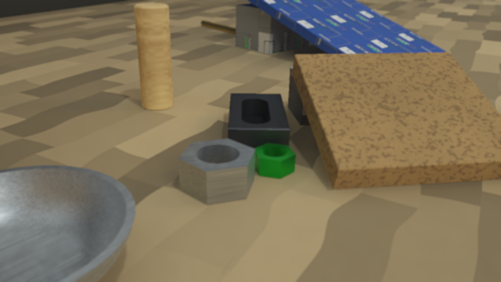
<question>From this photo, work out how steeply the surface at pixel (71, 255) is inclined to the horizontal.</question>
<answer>0 deg</answer>
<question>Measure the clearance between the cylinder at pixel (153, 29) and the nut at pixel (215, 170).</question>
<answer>10 cm</answer>
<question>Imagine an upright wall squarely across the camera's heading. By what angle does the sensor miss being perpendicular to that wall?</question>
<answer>66 deg</answer>
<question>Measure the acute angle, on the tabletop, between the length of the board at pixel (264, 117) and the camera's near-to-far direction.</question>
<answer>1 deg</answer>
